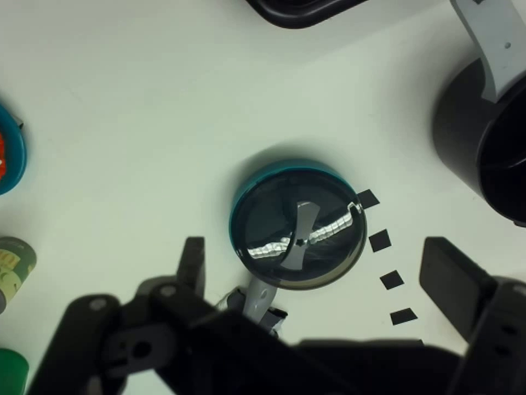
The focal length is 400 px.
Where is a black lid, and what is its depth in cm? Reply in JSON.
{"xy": [298, 231], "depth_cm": 33.5}
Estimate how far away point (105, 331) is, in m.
0.098
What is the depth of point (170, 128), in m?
0.331
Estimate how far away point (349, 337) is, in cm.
44.1
